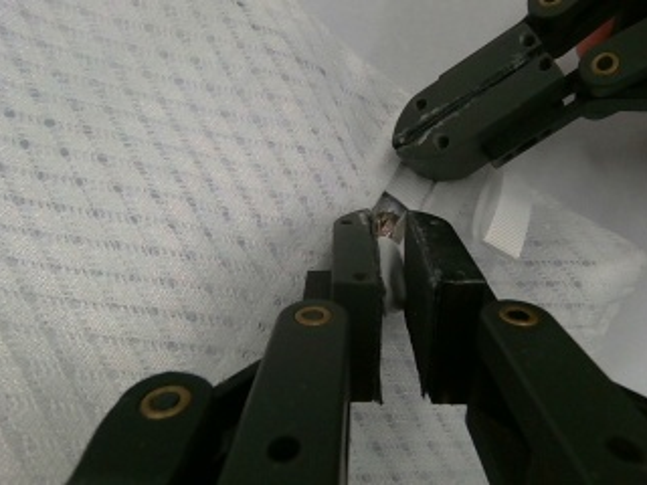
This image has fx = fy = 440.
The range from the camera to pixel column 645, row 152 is 17 cm.
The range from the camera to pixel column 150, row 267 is 9 cm.
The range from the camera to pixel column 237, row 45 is 12 cm.
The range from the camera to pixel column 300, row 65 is 12 cm.
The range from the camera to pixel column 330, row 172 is 12 cm.
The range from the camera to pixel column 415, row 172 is 12 cm.
